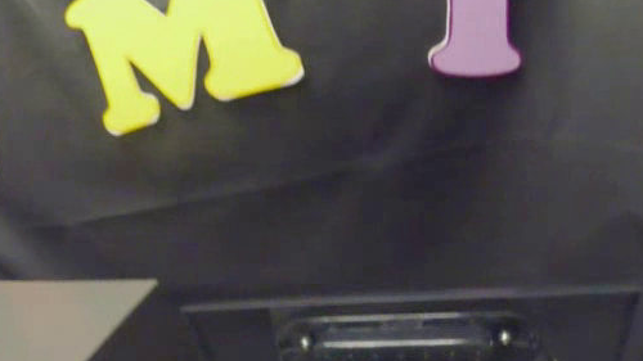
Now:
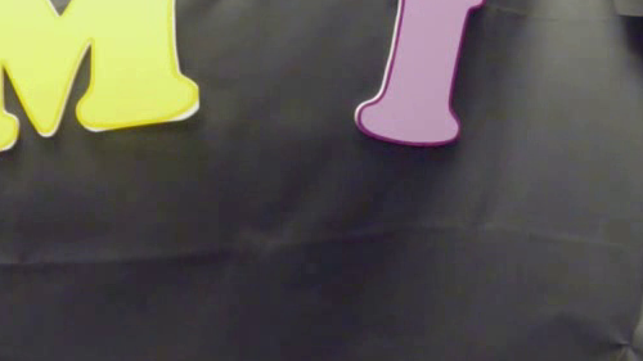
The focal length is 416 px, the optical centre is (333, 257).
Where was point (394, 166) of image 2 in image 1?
[470, 95]
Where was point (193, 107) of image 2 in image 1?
[300, 71]
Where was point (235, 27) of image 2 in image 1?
[315, 5]
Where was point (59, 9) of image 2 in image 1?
[162, 9]
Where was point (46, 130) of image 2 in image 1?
[184, 103]
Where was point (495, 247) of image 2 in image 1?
[564, 156]
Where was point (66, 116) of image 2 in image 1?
[198, 91]
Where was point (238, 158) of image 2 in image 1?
[345, 102]
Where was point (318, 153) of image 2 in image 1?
[404, 92]
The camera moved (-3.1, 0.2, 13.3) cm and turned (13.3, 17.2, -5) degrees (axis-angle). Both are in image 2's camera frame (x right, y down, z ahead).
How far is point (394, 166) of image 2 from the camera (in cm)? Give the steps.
Same point in image 1: (470, 95)
Lens distortion: too large to triangulate
Depth by eye ~ 48.1 cm
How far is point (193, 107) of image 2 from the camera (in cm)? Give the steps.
Same point in image 1: (300, 71)
Lens distortion: too large to triangulate
Depth by eye ~ 42.1 cm
